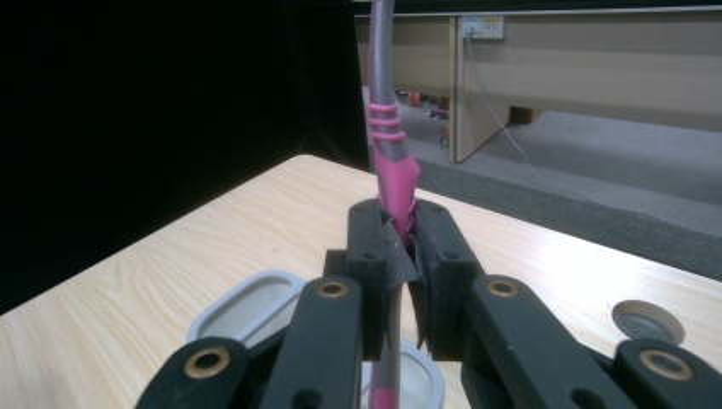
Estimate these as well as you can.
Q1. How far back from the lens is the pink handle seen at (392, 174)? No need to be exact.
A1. 10 centimeters from the camera.

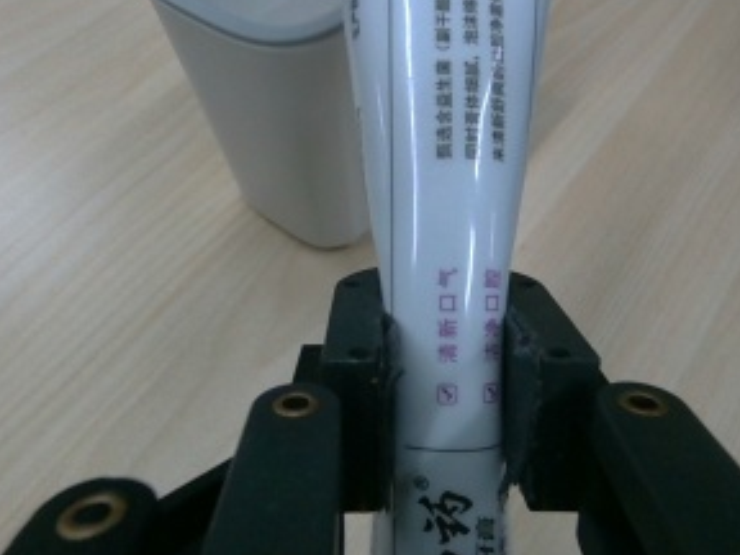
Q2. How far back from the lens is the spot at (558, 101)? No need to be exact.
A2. 28 centimeters from the camera.

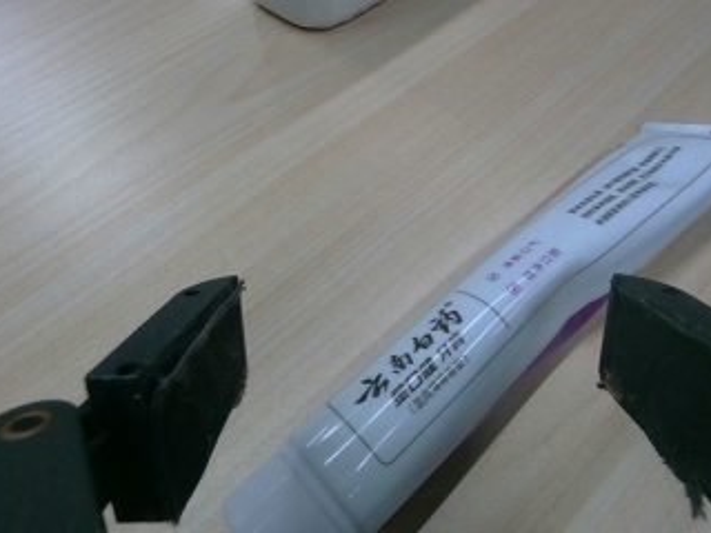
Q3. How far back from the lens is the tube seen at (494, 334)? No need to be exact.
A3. 12 centimeters from the camera.

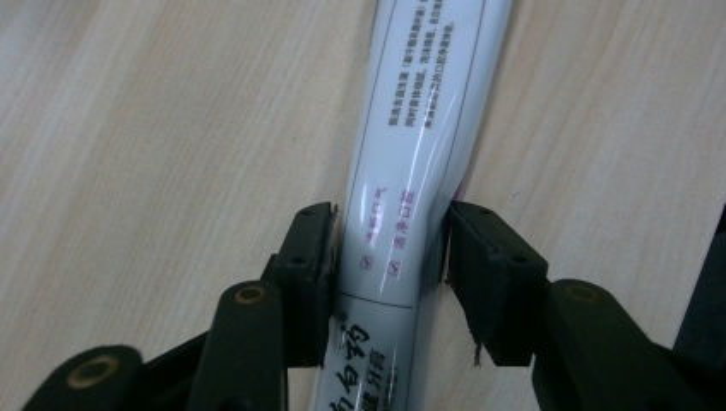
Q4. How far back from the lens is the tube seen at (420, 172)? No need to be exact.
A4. 8 centimeters from the camera.

